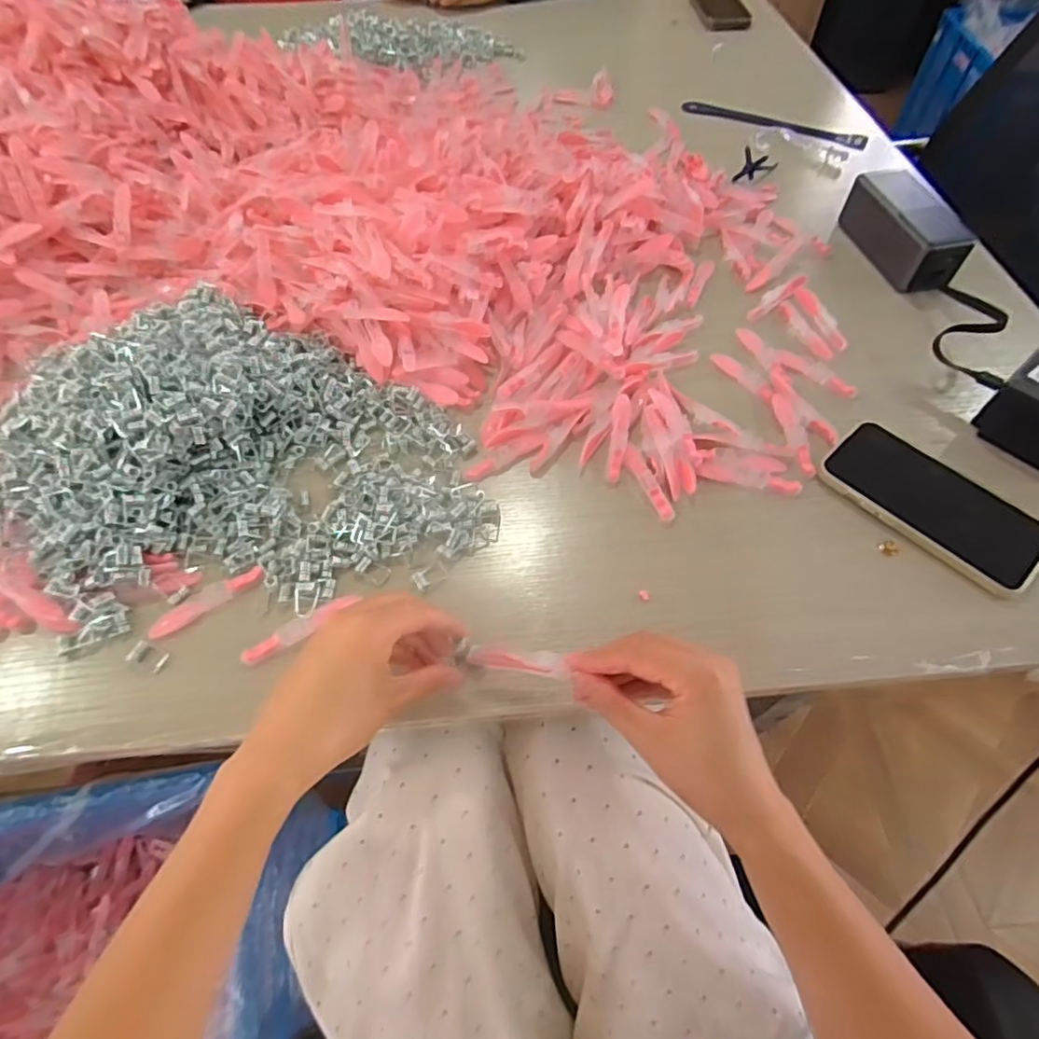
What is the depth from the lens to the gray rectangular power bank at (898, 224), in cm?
55.5
